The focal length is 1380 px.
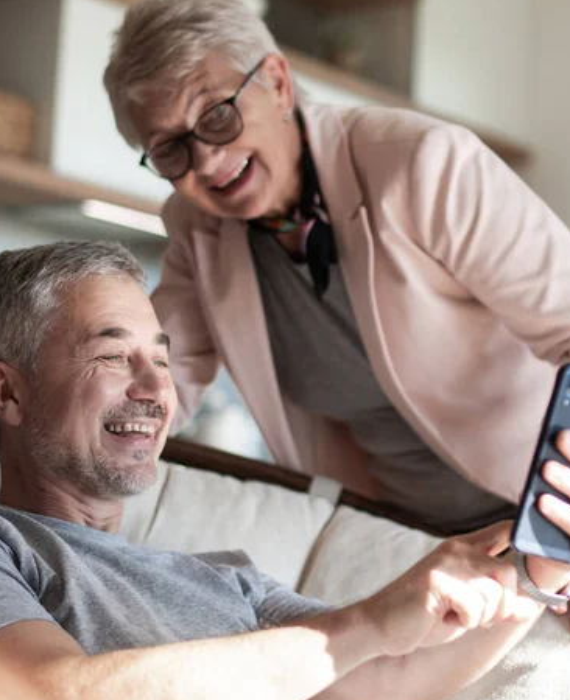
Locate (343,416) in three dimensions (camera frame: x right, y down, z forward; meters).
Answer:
(0.09, 0.11, 2.23)

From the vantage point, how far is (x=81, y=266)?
1.64 metres

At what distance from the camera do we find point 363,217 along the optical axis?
1.96 m

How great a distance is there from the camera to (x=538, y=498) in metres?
1.28

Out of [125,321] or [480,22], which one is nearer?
[125,321]

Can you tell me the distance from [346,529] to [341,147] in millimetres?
573

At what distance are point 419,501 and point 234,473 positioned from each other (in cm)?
31

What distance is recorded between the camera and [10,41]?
11.5 ft

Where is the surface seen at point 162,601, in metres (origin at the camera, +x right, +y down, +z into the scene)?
(-0.13, 0.27, 1.48)

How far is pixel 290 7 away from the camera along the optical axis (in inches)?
178

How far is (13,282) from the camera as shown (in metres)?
1.63

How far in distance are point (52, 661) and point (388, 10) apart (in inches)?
146

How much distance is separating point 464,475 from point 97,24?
186 cm

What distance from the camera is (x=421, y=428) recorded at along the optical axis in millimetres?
2072

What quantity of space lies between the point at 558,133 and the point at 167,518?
3.22m

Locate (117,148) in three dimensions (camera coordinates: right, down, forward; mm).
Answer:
(-424, -511, 3501)

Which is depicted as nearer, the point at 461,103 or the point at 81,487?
the point at 81,487

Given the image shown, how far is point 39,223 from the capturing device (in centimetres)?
373

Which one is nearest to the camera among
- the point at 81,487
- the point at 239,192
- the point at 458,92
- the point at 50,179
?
the point at 81,487

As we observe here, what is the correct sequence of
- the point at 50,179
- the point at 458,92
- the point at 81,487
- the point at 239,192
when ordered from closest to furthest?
the point at 81,487 < the point at 239,192 < the point at 50,179 < the point at 458,92

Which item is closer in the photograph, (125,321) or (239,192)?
(125,321)

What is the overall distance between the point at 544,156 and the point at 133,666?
398cm

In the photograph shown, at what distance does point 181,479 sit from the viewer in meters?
2.06
